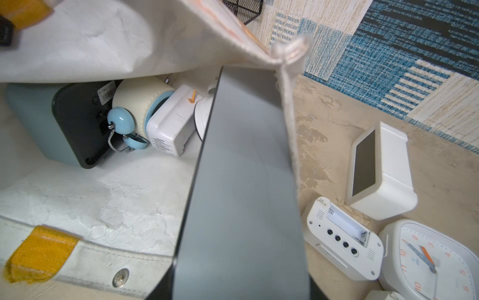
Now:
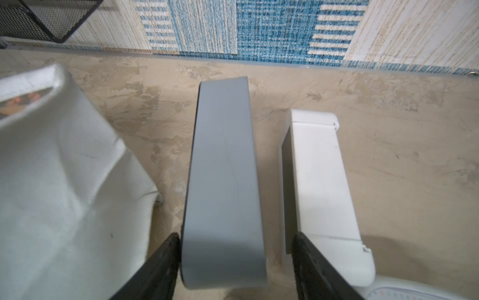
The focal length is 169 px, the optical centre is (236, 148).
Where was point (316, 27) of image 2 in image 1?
[396, 85]
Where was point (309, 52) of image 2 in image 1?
[382, 100]
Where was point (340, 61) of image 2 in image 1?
[404, 116]
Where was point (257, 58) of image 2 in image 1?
[340, 90]
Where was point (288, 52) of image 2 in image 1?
[366, 94]
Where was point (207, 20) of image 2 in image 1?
[319, 51]
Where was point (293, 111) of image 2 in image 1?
[380, 121]
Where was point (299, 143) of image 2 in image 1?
[383, 137]
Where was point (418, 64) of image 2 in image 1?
[465, 141]
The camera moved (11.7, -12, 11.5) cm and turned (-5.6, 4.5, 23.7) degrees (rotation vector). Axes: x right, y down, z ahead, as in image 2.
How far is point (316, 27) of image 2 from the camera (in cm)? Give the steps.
Same point in image 1: (396, 85)
Lens distortion: small, but non-square pixels can throw off triangulation
Depth ≈ 29.7 cm
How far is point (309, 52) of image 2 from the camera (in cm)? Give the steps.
Same point in image 1: (382, 100)
Lens distortion: small, but non-square pixels can throw off triangulation
Depth ≈ 33.0 cm
